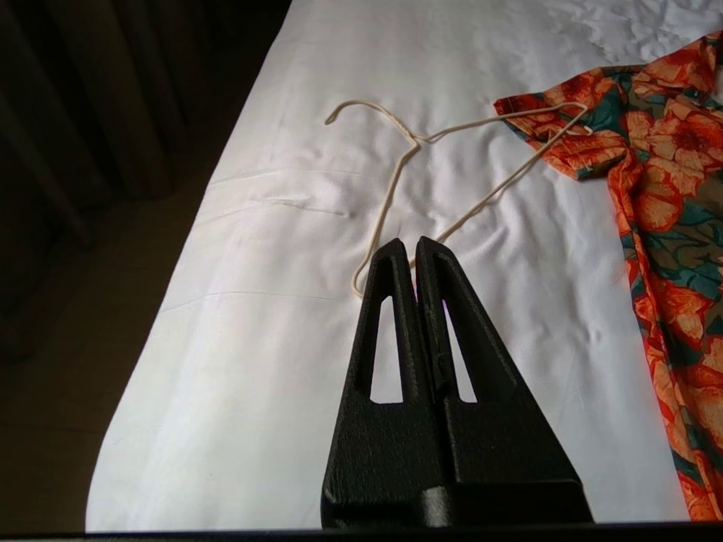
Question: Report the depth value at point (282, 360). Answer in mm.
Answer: That's 349 millimeters.

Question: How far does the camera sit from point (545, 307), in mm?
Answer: Estimated at 406 millimeters.

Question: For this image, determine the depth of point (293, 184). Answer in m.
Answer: Around 0.474 meters.

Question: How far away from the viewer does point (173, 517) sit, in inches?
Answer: Looks like 10.8 inches.

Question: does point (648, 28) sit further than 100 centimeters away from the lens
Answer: No.

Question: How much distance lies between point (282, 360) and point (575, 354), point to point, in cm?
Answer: About 22.5 centimeters apart.

